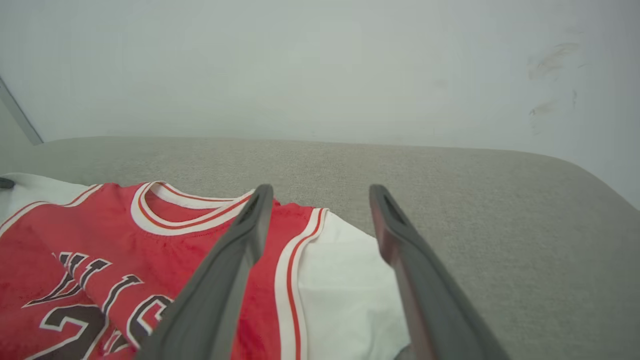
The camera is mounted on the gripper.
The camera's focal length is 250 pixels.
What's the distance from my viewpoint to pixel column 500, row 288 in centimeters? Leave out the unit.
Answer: 18.9
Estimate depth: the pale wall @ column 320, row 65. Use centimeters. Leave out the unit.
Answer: 51.1
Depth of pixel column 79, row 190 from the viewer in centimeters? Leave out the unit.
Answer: 31.4
